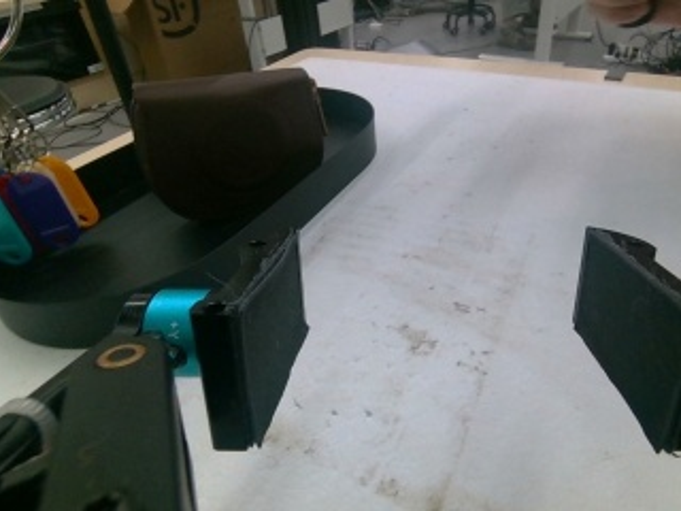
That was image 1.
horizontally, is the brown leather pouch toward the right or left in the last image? left
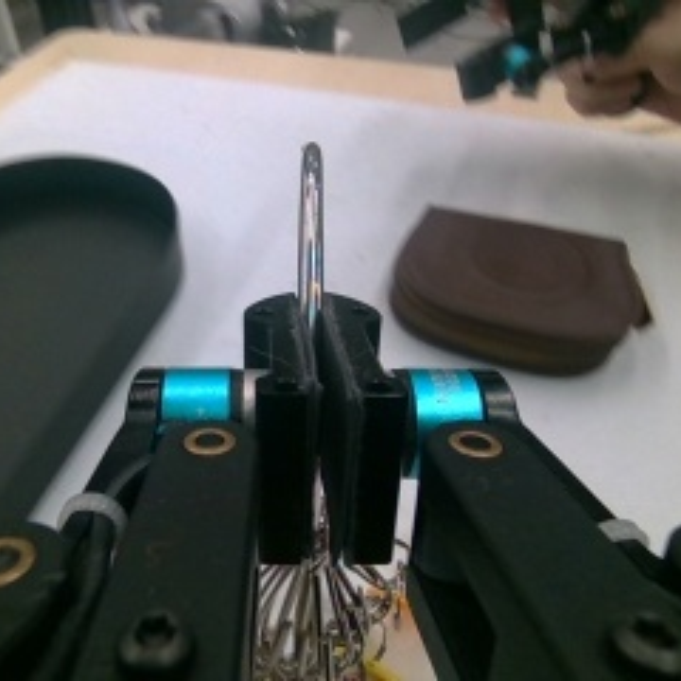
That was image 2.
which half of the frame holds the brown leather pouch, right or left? right
